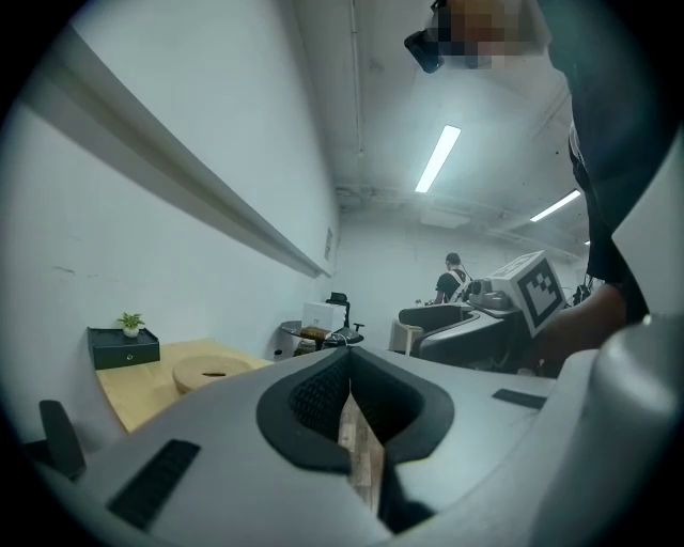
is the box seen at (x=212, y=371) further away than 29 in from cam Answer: no
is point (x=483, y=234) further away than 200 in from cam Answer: no
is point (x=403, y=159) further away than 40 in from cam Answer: yes
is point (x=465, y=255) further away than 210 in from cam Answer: no
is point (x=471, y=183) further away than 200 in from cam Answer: no
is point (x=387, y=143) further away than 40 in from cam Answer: yes
